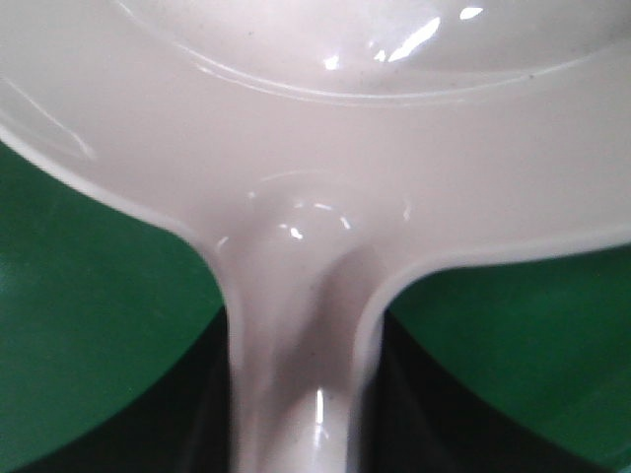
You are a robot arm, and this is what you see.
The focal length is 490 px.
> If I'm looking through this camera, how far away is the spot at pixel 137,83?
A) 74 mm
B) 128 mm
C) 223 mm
B)
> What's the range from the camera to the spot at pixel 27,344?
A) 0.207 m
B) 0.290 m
A)
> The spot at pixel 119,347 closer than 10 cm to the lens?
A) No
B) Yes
A)
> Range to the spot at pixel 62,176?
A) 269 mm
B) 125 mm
B)
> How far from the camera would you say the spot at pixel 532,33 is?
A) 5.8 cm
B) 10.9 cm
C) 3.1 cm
B)
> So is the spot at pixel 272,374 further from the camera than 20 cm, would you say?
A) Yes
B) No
B)
